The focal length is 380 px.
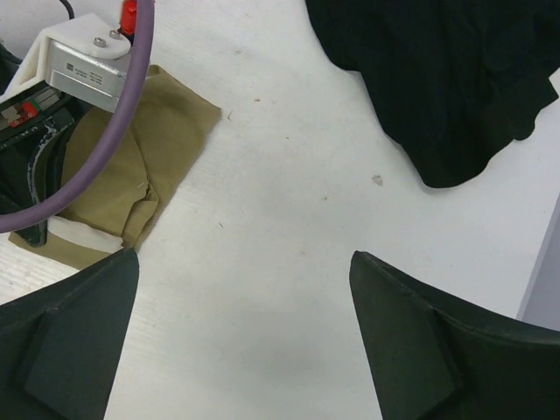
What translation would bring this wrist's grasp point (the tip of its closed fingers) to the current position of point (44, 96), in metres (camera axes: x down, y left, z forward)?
(-0.081, 0.116, 0.051)

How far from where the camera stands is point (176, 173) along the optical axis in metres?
0.318

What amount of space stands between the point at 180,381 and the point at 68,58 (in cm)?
26.1

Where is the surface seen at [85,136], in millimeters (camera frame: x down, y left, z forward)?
(-61, 161, 302)

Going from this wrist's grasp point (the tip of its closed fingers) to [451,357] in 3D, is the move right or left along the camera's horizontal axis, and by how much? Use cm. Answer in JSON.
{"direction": "right", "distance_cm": 4.9}

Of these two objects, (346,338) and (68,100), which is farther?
(346,338)

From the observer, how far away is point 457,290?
36.9cm

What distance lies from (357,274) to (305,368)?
229 millimetres

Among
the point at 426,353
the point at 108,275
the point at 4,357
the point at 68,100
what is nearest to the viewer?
the point at 4,357

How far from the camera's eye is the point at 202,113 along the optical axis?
12.60 inches

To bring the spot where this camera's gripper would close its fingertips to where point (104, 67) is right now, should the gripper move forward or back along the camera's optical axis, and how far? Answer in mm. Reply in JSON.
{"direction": "forward", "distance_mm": 34}

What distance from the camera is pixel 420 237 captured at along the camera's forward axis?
0.364 m

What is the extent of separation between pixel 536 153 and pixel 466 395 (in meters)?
0.397

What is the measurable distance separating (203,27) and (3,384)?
0.329 metres

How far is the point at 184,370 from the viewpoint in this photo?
317 mm

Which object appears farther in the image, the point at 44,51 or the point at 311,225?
the point at 311,225

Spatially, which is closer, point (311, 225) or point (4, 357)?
point (4, 357)

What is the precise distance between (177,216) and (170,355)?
118 millimetres

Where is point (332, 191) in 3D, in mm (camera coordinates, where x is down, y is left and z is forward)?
(-17, -46, 349)

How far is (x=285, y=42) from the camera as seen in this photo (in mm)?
344

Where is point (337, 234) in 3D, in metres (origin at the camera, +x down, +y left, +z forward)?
(0.022, -0.051, 0.348)

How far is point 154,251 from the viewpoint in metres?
0.315

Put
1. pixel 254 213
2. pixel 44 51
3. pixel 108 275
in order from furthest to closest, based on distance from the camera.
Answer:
pixel 254 213, pixel 44 51, pixel 108 275

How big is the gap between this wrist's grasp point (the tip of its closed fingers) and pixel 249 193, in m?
0.188

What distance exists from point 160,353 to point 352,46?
1.033ft

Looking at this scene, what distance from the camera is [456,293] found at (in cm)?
36.9

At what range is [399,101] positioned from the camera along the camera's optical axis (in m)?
0.345
